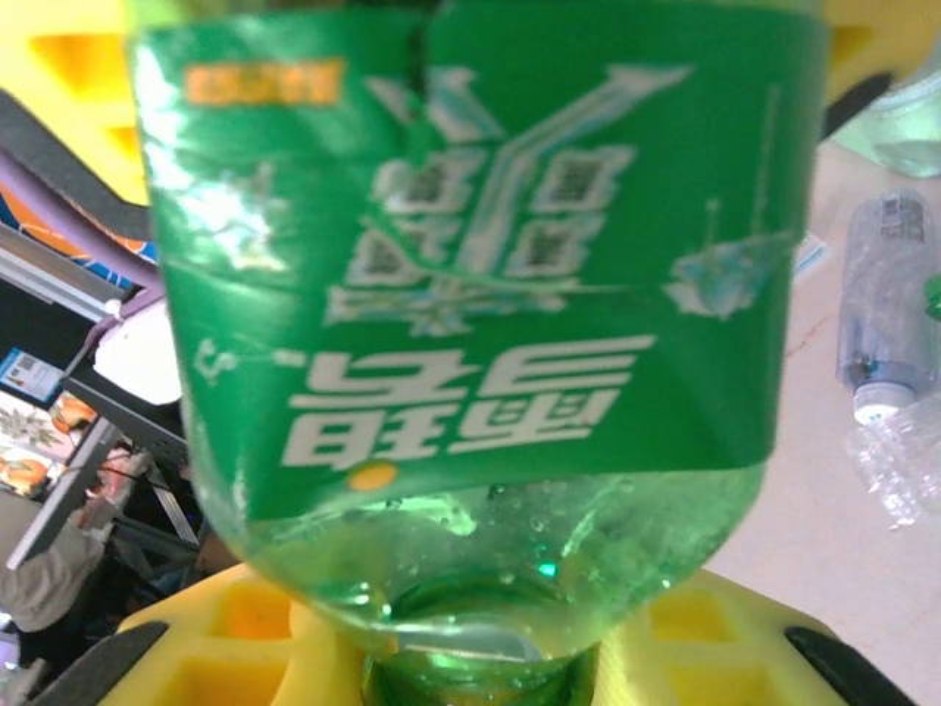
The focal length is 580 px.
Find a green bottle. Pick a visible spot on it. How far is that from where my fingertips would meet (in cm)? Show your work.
Where the fingertips would meet: at (476, 559), depth ≈ 9.4 cm
Green bottle: at (478, 239), depth ≈ 4.6 cm
Ahead = object depth − fingertip depth = 4.6 − 9.4 = -4.8 cm
Right of the fingertips ≈ 0.0 cm
Down from the fingertips ≈ -4.3 cm
Distance = √(ahead² + right² + down²) = √((-4.8)² + 0.0² + (-4.3)²) = 6.4 cm
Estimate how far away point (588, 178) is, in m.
0.045
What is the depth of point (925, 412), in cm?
37.7
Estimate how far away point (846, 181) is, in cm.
52.8
